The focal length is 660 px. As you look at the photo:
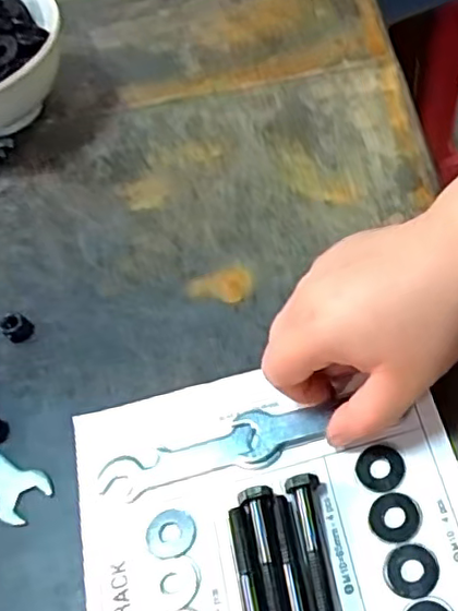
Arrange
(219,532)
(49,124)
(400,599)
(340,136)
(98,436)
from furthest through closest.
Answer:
(49,124) > (340,136) > (98,436) > (219,532) > (400,599)

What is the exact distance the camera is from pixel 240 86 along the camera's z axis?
20.53 inches

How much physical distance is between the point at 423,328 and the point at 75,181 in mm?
302

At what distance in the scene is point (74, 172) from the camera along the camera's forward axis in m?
0.504

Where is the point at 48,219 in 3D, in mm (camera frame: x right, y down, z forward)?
(-119, -56, 485)

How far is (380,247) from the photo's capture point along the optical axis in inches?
12.23

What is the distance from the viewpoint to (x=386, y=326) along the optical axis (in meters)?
0.289

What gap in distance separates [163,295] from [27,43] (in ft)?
0.724

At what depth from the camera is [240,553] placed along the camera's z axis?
31.1 cm

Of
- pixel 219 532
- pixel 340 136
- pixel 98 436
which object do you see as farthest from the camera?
pixel 340 136

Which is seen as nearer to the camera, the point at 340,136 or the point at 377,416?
the point at 377,416

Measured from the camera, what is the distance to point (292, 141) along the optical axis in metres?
0.479

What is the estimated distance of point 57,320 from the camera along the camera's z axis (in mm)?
435

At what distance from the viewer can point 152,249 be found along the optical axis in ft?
1.473

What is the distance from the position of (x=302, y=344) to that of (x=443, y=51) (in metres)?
0.849

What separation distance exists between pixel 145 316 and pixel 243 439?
109mm

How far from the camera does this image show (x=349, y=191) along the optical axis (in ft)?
1.443

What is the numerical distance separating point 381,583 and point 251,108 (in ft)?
1.160

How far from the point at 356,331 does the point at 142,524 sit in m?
0.149

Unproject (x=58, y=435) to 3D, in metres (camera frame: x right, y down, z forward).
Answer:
(-0.092, 0.074, 0.384)

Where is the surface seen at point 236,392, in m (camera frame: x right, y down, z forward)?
(0.005, 0.049, 0.369)

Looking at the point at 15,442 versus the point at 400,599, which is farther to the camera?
the point at 15,442

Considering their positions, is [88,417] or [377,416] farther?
[88,417]
